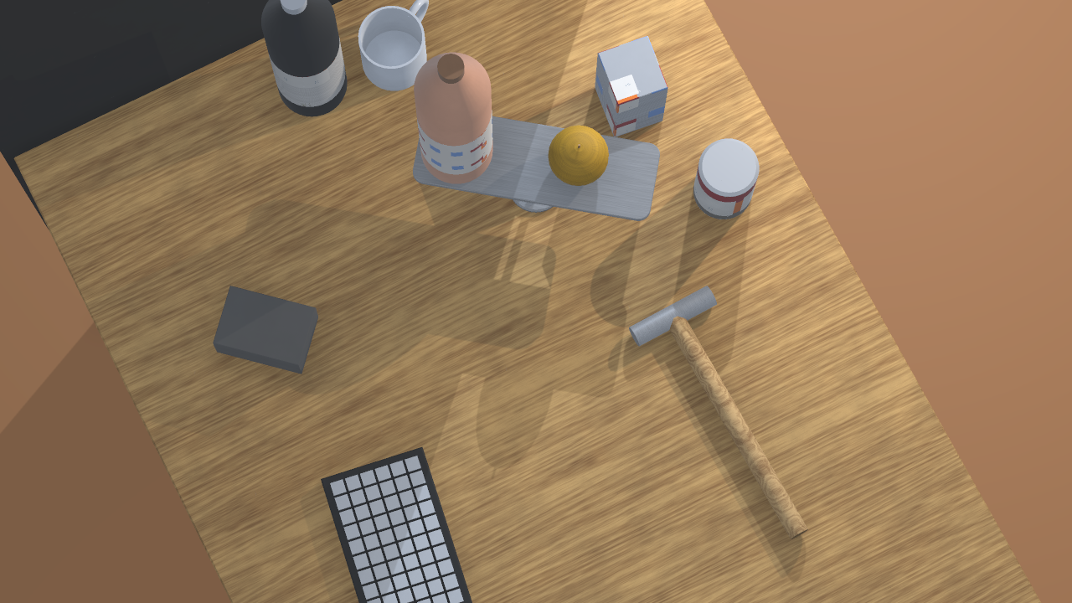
Q1. Is the can at (725, 178) nearer to the camera than pixel (1024, 32), or the other way round? Reply in plain English.
A1. In the comparison between pixel (1024, 32) and the can at (725, 178), the closer to the camera is the can at (725, 178).

Q2. please estimate depth for the bottle at (305, 54)
[feet] Roughly is fine. Reply in plain English.
A2. The camera is separated from the bottle at (305, 54) by 11 feet.

Q3. How far is it from the hammer at (720, 397) over to the can at (725, 178)? [feet] Roughly is fine. Reply in plain English.
A3. The hammer at (720, 397) and the can at (725, 178) are 1 foot apart.

